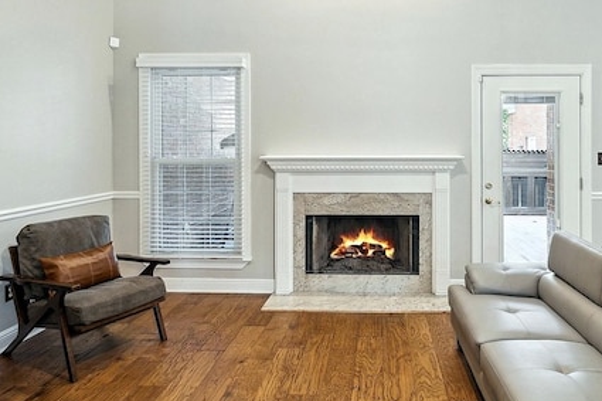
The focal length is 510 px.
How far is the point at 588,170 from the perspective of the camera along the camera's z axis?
4.40 m

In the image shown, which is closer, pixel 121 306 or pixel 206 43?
pixel 121 306

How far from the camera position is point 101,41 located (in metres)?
4.72

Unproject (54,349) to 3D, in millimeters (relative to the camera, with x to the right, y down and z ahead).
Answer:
(-1656, 1010, 3620)

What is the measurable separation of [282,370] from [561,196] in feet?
10.0

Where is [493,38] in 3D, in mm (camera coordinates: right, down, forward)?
(1767, -1479, 4477)

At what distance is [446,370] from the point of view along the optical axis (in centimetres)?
296

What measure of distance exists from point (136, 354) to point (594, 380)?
2728 millimetres

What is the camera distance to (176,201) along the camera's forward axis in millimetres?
4932

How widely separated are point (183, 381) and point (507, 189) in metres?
3.25

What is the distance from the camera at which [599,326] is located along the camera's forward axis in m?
2.17

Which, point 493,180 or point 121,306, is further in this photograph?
point 493,180

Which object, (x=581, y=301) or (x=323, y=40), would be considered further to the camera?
(x=323, y=40)

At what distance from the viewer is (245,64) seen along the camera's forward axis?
4.73 m

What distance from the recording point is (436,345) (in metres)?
3.40

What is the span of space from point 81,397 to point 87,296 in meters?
0.59

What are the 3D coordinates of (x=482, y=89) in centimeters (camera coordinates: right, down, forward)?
(167, -102, 452)

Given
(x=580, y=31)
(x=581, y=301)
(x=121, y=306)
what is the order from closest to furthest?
1. (x=581, y=301)
2. (x=121, y=306)
3. (x=580, y=31)

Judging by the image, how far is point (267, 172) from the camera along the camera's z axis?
4.81 m

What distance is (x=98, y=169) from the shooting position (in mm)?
4742

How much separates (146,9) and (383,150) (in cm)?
257

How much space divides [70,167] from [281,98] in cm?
187

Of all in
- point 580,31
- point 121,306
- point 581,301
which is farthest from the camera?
point 580,31
